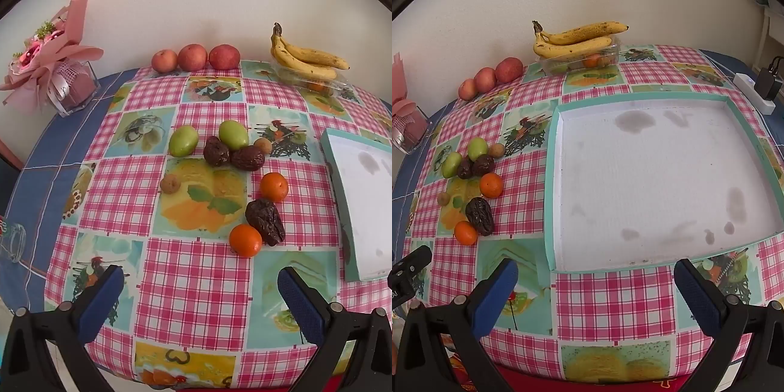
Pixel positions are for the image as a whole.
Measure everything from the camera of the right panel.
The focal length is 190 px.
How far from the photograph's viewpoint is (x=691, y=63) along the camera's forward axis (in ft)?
1.004

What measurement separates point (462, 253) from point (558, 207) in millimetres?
165

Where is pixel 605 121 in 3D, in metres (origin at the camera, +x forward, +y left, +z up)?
(0.254, -0.025, 0.109)

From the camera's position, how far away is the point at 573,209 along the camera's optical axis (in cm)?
20.7

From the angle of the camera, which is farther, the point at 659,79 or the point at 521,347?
the point at 659,79

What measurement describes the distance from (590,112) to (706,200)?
203mm

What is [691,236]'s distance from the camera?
169mm

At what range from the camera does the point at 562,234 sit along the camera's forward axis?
19.8cm

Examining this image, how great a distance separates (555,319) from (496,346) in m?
0.098

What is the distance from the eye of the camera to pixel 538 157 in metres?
0.254

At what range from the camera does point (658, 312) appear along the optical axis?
14.5 centimetres

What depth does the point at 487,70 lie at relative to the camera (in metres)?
0.365

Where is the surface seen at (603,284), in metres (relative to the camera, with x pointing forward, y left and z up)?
(0.169, -0.015, -0.088)

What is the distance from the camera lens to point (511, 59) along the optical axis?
14.09 inches

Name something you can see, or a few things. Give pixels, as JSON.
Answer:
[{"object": "white power strip", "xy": [752, 90]}]

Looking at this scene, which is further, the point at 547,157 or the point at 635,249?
the point at 547,157

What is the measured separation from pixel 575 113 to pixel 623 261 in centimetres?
21.7

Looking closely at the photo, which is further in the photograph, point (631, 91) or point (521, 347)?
point (631, 91)
